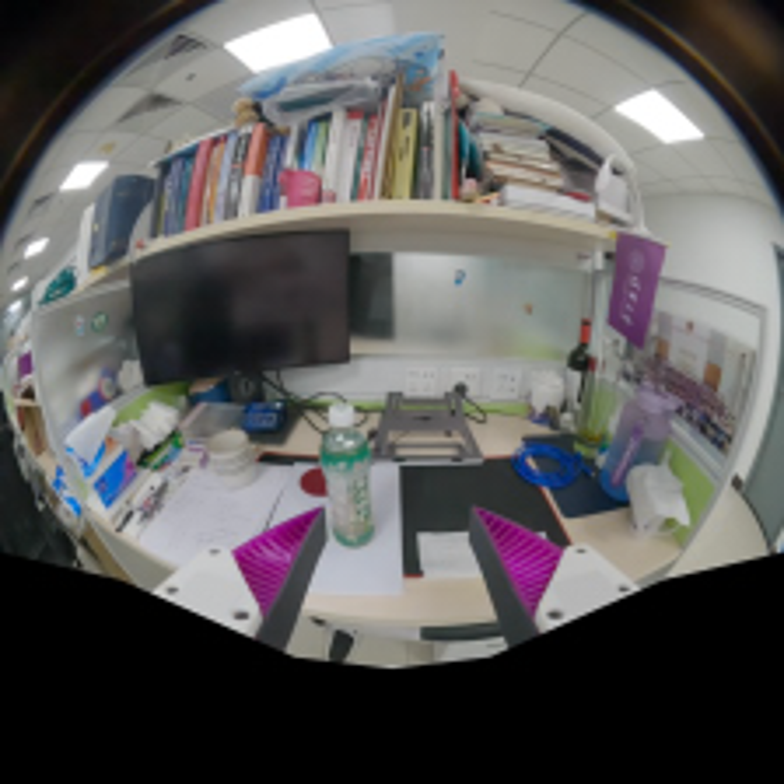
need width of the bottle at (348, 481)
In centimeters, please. 5.5
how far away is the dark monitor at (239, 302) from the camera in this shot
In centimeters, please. 61.1
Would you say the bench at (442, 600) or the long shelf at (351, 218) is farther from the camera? long shelf
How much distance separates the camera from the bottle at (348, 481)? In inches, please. 14.0
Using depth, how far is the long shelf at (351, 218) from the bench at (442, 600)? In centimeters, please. 62.0
